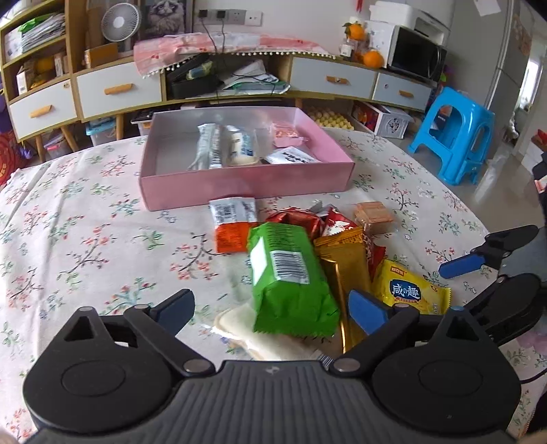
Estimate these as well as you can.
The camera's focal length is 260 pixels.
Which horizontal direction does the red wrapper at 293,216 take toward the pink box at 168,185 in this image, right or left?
left

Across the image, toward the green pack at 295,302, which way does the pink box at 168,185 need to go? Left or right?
right

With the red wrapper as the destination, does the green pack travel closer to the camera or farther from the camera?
farther

